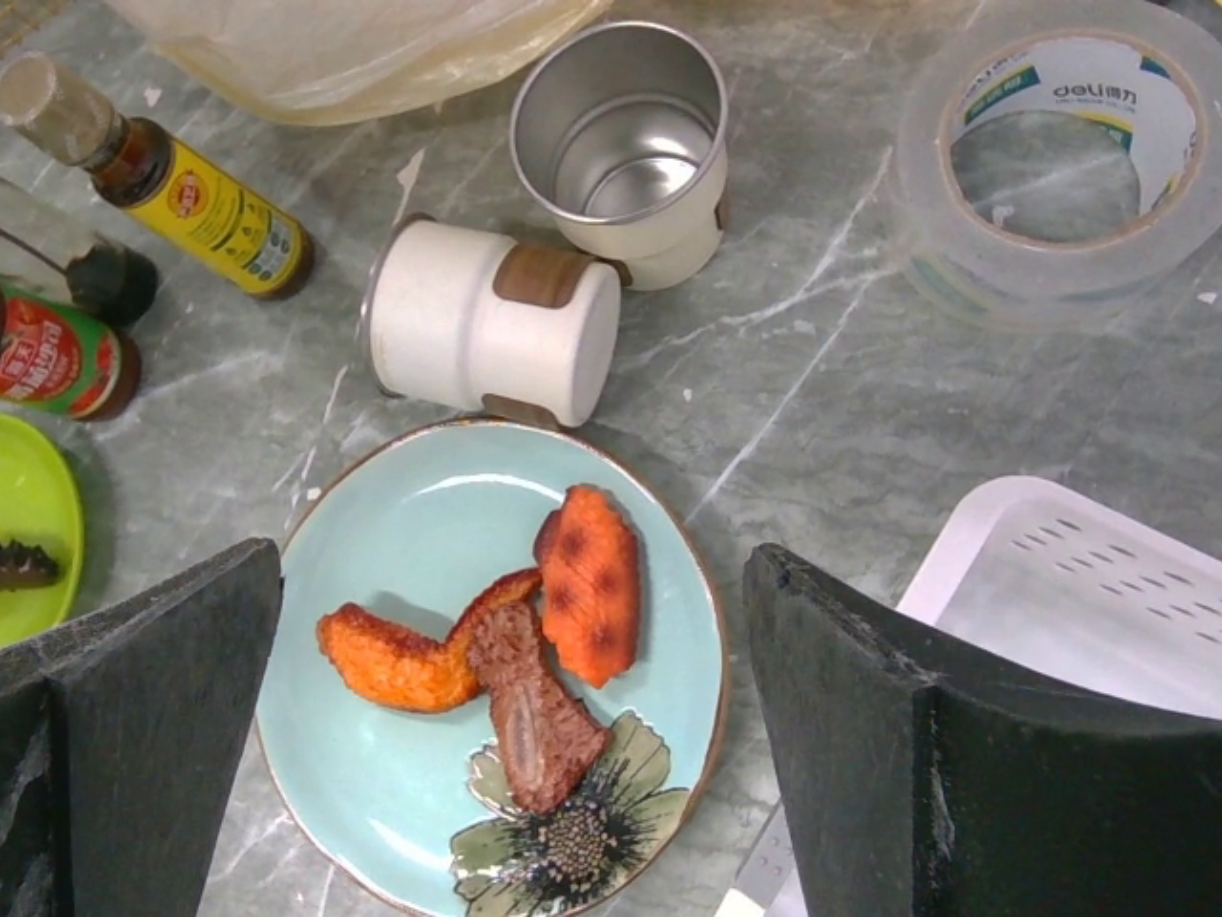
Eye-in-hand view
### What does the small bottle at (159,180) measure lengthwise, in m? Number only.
0.148

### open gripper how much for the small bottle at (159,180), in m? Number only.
0.033

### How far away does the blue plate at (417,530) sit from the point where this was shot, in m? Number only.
0.359

